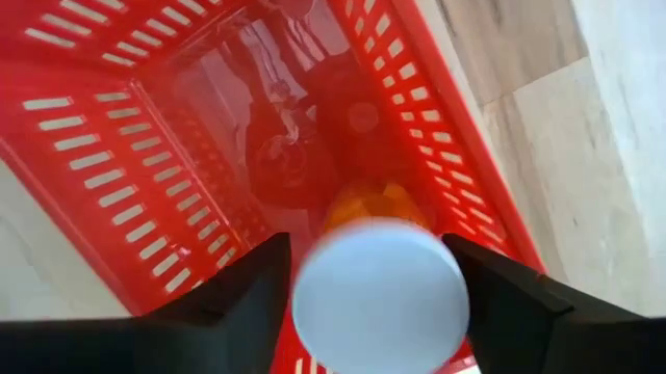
Given the spot at x=23, y=178 and the spot at x=291, y=45, the farther one from the lens is the spot at x=291, y=45.
From where the picture was taken, the spot at x=82, y=142 is about 4.4 inches away.
In camera coordinates, the spot at x=624, y=64 has a depth of 5.0 inches.
The spot at x=585, y=55 is at a depth of 5.0 inches.
